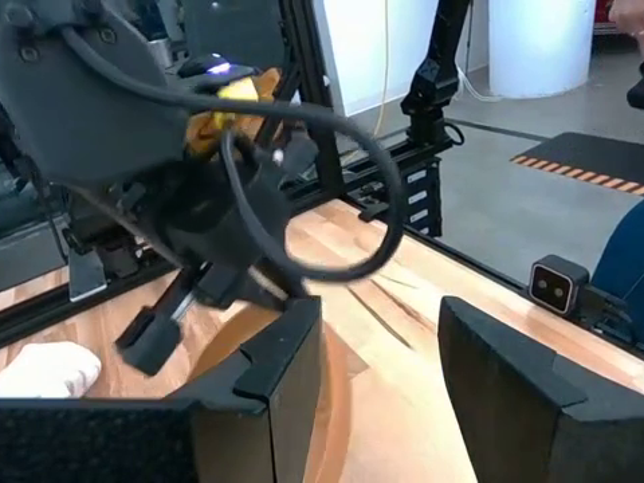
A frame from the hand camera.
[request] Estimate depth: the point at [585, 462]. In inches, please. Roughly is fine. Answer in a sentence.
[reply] The depth of the point at [585, 462] is 2 in.
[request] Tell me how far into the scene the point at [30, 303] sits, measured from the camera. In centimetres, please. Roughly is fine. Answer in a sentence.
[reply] The z-distance from the camera to the point at [30, 303] is 64 cm.
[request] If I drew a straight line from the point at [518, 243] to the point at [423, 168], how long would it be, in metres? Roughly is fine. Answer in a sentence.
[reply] The vector from the point at [518, 243] to the point at [423, 168] has a length of 1.06 m.
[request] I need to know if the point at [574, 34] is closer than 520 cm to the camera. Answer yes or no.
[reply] yes
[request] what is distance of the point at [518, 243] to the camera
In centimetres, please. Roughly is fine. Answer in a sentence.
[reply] Looking through the camera, the point at [518, 243] is about 172 cm away.
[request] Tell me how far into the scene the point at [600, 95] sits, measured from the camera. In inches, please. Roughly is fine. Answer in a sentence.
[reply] The camera sees the point at [600, 95] at a depth of 115 in.
